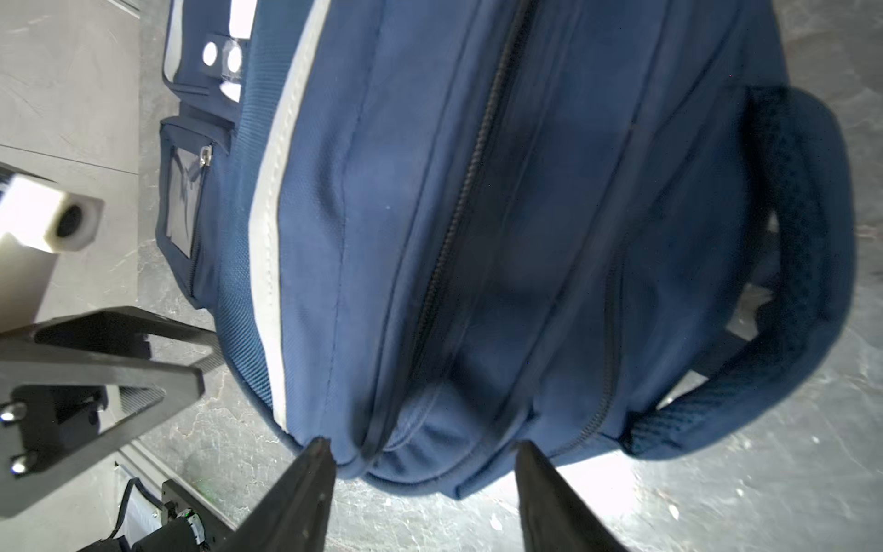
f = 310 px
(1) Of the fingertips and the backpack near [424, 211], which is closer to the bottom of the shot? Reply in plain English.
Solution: The fingertips are closer to the bottom edge than the backpack near [424, 211].
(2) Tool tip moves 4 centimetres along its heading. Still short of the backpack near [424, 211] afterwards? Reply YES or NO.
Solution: NO
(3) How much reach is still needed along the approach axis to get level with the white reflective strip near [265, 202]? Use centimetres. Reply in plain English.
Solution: Along the gripper's pointing direction, the white reflective strip near [265, 202] lies ahead of the fingertips by 4.7 centimetres.
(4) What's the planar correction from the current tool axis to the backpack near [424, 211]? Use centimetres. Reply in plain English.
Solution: The sideways and vertical offset from the gripper's axis to the backpack near [424, 211] is 0.2 centimetres to the left and 6.5 centimetres up.
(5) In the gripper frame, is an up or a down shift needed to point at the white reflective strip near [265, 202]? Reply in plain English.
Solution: To aim directly at the white reflective strip near [265, 202], the end effector must shift, in its own frame, up.
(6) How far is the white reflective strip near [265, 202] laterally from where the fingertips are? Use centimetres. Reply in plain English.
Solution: The lateral offset of the white reflective strip near [265, 202] from the gripper fingertips is 5.9 centimetres to the left.
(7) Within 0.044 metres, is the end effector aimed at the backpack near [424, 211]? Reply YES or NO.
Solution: NO
